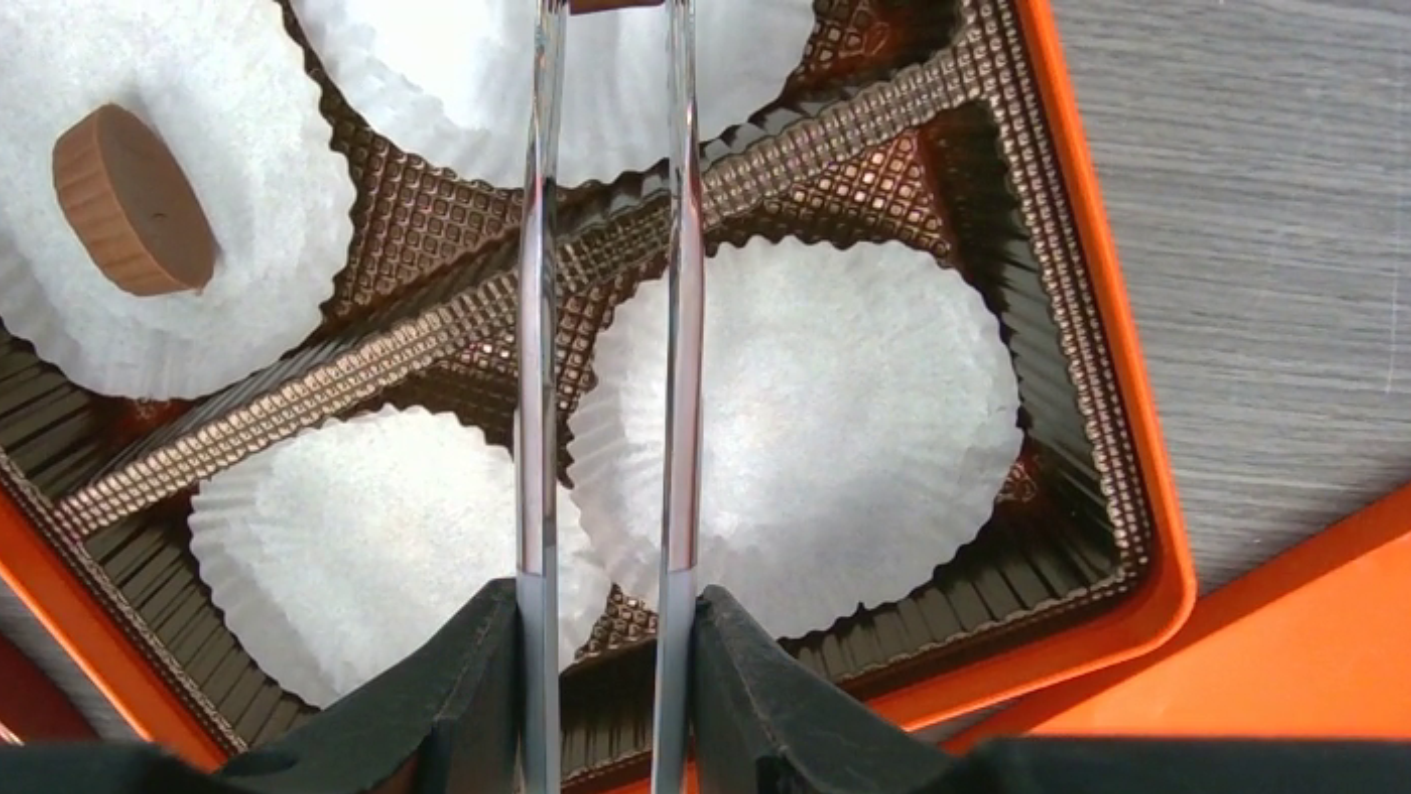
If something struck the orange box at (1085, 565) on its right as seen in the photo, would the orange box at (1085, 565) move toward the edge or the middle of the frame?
The middle.
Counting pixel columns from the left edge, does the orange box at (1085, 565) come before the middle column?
No.
